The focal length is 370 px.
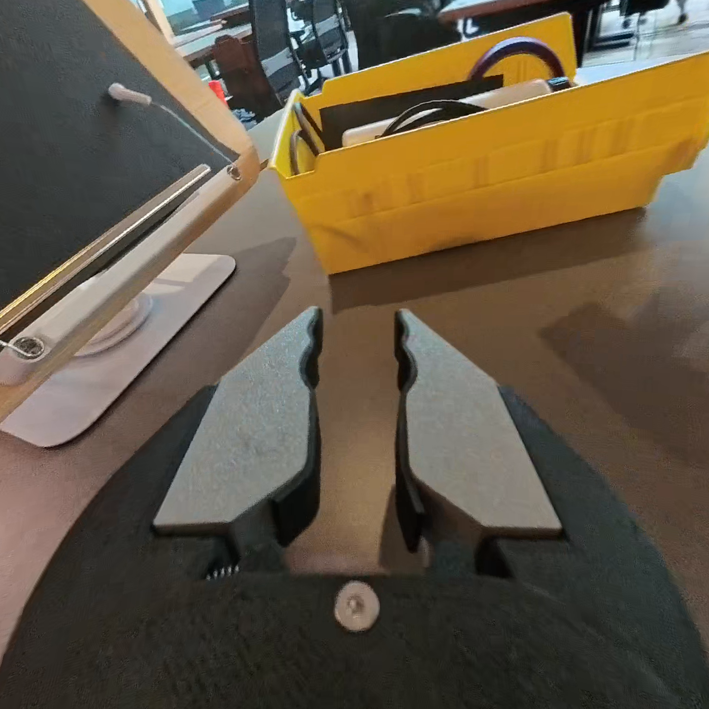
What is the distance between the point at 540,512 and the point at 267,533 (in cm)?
4.9

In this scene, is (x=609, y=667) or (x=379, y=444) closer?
(x=609, y=667)

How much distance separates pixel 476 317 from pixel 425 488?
8.05 inches

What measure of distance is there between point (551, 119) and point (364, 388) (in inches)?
8.14

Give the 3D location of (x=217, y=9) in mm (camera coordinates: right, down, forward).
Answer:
(-1685, -4277, 4568)

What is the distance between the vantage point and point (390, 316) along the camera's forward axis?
0.907ft

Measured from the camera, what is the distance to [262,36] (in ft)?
7.199

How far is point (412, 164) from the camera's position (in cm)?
24.8

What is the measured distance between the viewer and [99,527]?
6.4 cm

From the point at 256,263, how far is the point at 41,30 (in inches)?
8.19

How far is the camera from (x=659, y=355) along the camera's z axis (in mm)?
203

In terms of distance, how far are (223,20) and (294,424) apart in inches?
157.20

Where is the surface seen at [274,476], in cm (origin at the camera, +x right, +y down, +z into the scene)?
(-1.5, 2.3, 7.2)

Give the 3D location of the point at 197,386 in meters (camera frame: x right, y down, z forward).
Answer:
(-0.114, 0.023, 0.275)

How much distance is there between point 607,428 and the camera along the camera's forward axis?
0.183m

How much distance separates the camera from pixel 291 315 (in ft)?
1.004

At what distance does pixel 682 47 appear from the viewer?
2.467 meters

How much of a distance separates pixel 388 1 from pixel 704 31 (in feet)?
8.653

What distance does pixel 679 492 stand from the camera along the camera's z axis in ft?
0.520
